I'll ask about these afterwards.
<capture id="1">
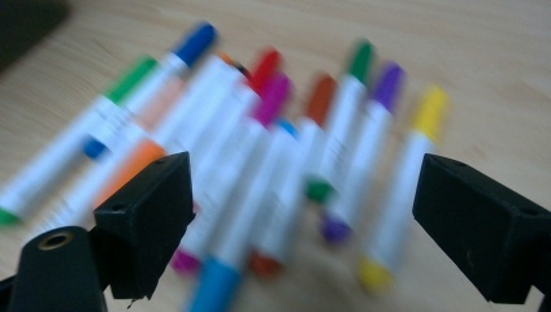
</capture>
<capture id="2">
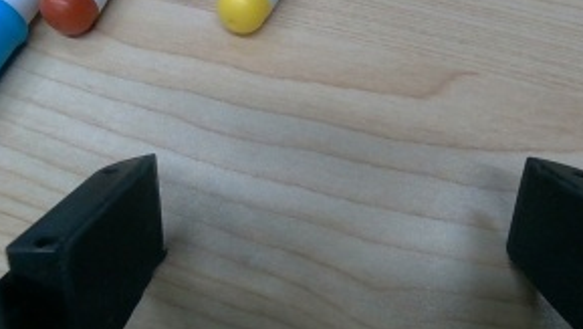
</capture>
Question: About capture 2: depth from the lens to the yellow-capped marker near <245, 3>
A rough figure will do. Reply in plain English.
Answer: About 0.12 m from the camera.

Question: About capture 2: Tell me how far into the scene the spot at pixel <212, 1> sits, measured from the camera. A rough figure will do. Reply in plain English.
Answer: 0.14 m, roughly.

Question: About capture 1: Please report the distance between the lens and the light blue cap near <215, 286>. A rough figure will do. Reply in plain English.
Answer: It's 0.12 m away.

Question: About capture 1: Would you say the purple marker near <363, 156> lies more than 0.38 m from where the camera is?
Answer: no

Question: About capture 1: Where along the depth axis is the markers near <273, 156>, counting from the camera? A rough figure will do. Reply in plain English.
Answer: About 0.16 m from the camera.

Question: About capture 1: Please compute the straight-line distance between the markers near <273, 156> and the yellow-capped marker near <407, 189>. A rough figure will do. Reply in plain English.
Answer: Close to 0.07 m.

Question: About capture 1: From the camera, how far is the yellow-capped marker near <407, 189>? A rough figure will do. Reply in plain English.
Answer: The yellow-capped marker near <407, 189> sits about 0.15 m away.

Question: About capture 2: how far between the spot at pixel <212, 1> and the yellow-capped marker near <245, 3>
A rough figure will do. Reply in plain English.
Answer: About 0.02 m, straight-line.

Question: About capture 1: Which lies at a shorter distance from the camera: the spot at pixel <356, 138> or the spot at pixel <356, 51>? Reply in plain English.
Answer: Pretty sure it's the spot at pixel <356, 138>.

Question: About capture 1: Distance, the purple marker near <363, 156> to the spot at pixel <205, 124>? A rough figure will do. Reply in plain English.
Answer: roughly 0.09 m

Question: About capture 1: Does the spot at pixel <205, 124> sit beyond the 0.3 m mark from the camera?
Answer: no

